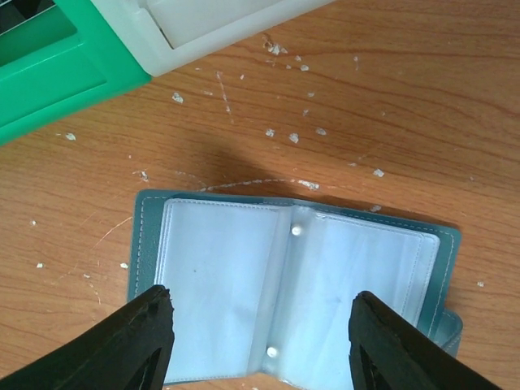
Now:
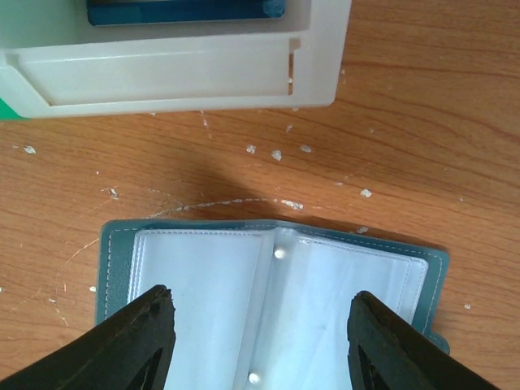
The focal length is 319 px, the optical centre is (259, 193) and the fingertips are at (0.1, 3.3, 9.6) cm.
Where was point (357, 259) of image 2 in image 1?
[371, 234]
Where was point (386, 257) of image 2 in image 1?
[398, 232]
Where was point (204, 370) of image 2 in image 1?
[224, 340]
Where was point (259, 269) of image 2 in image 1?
[276, 244]
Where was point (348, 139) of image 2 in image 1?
[361, 122]
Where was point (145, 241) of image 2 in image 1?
[173, 209]
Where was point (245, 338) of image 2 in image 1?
[263, 311]
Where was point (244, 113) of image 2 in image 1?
[264, 99]
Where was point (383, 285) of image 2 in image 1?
[395, 259]
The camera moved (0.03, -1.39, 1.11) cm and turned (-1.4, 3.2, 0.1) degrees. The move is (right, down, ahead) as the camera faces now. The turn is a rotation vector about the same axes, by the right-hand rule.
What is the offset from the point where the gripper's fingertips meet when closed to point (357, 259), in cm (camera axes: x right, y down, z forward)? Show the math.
Match in image 1: (371, 234)
Lens distortion: small
With the camera's turn undone = (371, 234) rotated by (1.4, -3.2, -0.1) degrees = (351, 225)
Parallax in y = 225 - 259 = -34 px
Pixels from centre = 225 - 193 = 32 px
Depth = (focal length * move down - pixels from centre * move ahead) / parallax = (319 * (-1.39) - 32 * 1.11) / (-34) = (-443.41 - 35.52) / (-34) = -478.93 / (-34) = 14.1 cm
Right of the camera = (x - centre x) * depth / focal length = (357 - 259) * 14.1 / 319 = 4.3 cm
Down from the camera = (y - centre y) * depth / focal length = (259 - 193) * 14.1 / 319 = 2.9 cm
Offset = (right, down, depth) - fingertips = (4.3, 2.9, 14.1) - (0.1, 3.3, 9.6) = (4.2, -0.4, 4.5) cm
Between the fingers? no
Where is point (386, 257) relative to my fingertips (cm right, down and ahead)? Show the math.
Match in image 1: (398, 232)
Lens distortion: small
With the camera's turn undone = (398, 232) rotated by (1.4, -3.2, -0.1) degrees = (377, 223)
Parallax in y = 223 - 257 = -34 px
Pixels from centre = 223 - 193 = 30 px
Depth = (focal length * move down - pixels from centre * move ahead) / parallax = (319 * (-1.39) - 30 * 1.11) / (-34) = (-443.41 - 33.3) / (-34) = -476.71 / (-34) = 14.0 cm
Right of the camera = (x - centre x) * depth / focal length = (386 - 259) * 14.0 / 319 = 5.6 cm
Down from the camera = (y - centre y) * depth / focal length = (257 - 193) * 14.0 / 319 = 2.8 cm
Offset = (right, down, depth) - fingertips = (5.6, 2.8, 14.0) - (0.1, 3.3, 9.6) = (5.5, -0.5, 4.4) cm
Between the fingers? no
